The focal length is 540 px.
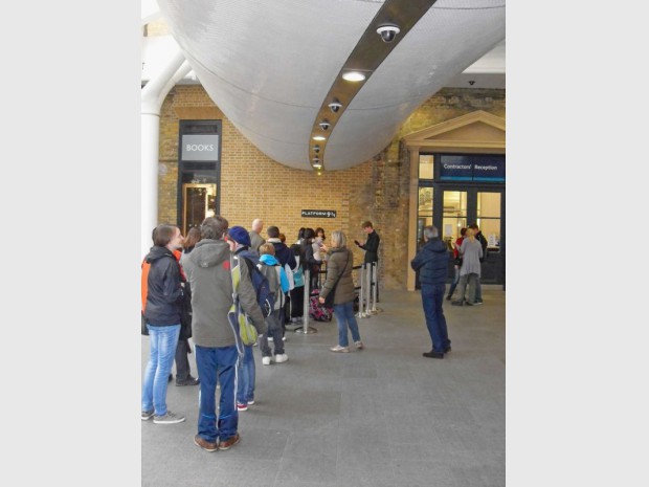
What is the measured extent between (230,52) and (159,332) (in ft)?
8.59

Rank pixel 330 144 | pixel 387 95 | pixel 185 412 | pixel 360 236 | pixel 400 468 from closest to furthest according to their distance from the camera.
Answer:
pixel 400 468 → pixel 185 412 → pixel 387 95 → pixel 330 144 → pixel 360 236

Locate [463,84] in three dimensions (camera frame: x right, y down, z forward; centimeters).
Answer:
(368, -422, 1444)

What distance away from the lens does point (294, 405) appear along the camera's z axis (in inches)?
200

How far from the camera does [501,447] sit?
4.15m

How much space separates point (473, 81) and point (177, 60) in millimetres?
7352

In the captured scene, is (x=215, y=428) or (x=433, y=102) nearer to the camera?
(x=215, y=428)

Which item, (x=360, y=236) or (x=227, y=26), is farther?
(x=360, y=236)

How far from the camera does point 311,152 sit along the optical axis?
1093cm

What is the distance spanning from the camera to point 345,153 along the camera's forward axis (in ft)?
37.2

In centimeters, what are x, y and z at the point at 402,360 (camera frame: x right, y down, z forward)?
(99, 149, 692)

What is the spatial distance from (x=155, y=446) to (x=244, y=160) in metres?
11.4

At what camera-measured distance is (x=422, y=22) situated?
4020mm

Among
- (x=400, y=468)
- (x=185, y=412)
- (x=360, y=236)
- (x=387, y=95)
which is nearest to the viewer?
(x=400, y=468)

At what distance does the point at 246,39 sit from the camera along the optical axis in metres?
4.57

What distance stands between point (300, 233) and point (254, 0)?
6559mm

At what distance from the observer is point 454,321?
32.7ft

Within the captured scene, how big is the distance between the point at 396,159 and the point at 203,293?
11.5 meters

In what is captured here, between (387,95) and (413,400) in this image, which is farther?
(387,95)

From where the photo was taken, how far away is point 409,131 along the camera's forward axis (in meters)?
14.8

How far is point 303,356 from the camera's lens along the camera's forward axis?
7.05m

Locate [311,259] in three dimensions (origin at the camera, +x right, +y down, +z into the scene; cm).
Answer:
(-22, 26, 909)

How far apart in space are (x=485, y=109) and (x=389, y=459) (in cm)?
1268
